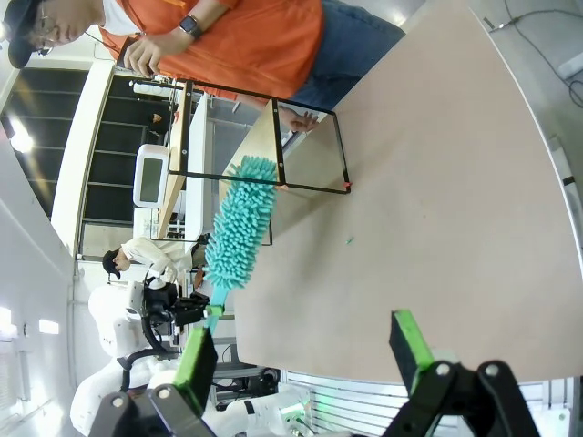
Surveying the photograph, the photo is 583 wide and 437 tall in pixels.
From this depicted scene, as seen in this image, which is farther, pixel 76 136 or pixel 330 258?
pixel 76 136

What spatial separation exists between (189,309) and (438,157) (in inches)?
22.55

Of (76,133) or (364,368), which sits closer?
(364,368)

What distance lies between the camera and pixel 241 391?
2390mm

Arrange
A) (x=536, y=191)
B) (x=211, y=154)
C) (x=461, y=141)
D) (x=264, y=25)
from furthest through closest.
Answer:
(x=211, y=154), (x=264, y=25), (x=461, y=141), (x=536, y=191)

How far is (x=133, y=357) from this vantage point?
2.261 ft

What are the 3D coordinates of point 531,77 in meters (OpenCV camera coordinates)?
(1.079, -0.662, 1.074)

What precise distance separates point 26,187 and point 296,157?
3355 mm

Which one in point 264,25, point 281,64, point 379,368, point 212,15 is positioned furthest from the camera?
point 281,64

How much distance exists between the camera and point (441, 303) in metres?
0.439

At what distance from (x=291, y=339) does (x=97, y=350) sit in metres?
5.850

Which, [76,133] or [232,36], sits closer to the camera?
[232,36]

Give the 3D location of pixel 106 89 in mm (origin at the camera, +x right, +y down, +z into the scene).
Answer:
(-4071, -2967, 5919)

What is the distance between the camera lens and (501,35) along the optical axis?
1.181m

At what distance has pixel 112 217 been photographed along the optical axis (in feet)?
19.081

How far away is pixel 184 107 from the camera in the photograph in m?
0.544

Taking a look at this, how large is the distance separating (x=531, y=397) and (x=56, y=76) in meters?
8.246

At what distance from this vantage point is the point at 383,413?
69.3 cm

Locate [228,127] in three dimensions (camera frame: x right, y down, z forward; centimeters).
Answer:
(-63.2, -97.3, 310.6)

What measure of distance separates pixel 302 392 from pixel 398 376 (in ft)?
2.064

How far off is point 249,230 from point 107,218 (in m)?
6.247

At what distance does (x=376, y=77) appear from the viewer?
23.33 inches

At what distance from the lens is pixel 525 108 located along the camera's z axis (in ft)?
1.065
